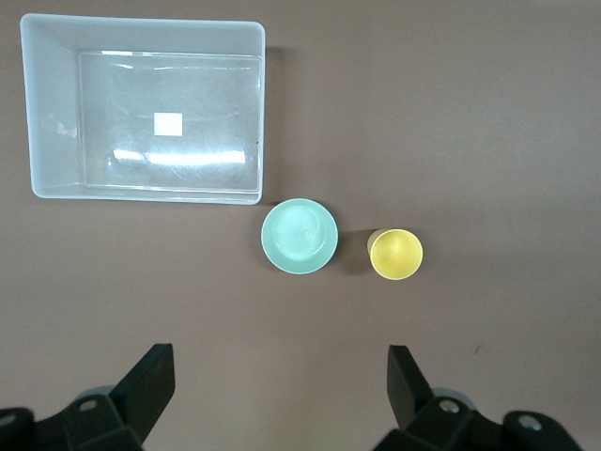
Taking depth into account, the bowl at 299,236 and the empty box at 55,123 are 41 cm apart.
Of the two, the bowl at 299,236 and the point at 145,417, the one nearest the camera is the point at 145,417.
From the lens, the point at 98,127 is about 59 cm away.
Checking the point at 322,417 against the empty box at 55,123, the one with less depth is the empty box at 55,123.
